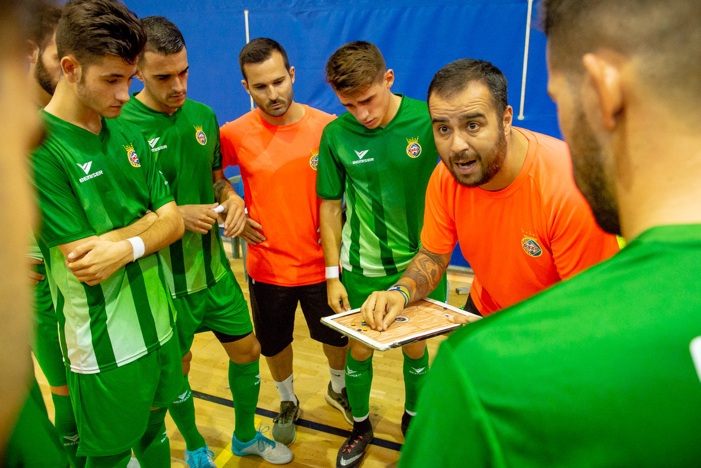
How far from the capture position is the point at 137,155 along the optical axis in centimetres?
210

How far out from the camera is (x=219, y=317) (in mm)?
2751

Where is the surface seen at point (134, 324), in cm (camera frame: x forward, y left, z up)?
(197, 86, -36)

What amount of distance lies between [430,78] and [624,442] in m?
4.78

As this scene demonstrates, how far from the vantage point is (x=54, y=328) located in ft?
7.88

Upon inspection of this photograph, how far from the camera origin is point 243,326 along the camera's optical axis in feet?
9.18

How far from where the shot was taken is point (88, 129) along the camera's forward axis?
192cm

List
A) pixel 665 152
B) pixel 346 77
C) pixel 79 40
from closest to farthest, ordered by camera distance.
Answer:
1. pixel 665 152
2. pixel 79 40
3. pixel 346 77

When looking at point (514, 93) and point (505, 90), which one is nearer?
point (505, 90)

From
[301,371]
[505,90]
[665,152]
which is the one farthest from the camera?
[301,371]

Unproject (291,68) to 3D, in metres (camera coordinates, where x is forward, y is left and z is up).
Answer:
(2.92, 0.34, 0.97)

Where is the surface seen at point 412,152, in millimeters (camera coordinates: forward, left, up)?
(2724, -338, 445)

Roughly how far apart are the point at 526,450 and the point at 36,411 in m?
0.78

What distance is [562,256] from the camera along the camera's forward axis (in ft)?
6.10

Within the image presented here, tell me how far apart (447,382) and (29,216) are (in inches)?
17.7

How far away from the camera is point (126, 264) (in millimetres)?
1970

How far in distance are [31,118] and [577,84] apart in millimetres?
660

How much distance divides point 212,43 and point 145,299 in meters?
4.61

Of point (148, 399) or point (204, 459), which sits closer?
point (148, 399)

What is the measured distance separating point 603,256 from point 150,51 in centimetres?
230

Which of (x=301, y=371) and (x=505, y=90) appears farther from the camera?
(x=301, y=371)

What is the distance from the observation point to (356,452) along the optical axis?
2834 mm

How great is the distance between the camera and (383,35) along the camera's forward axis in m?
5.02
